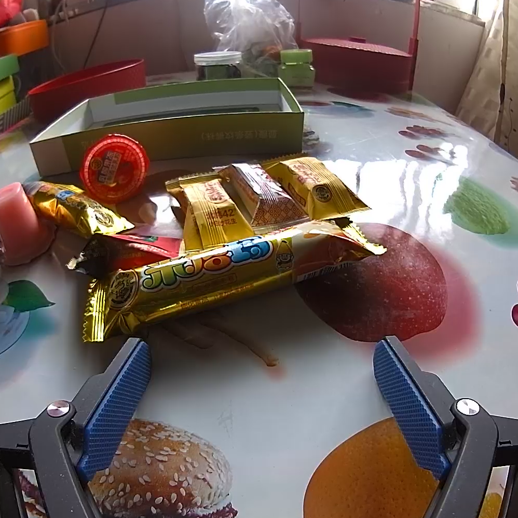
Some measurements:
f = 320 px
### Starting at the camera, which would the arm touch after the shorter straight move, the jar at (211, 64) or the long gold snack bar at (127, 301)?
the long gold snack bar

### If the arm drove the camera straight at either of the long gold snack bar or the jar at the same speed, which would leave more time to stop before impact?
the jar

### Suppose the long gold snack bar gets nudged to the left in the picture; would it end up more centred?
no

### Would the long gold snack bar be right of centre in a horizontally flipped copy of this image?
yes

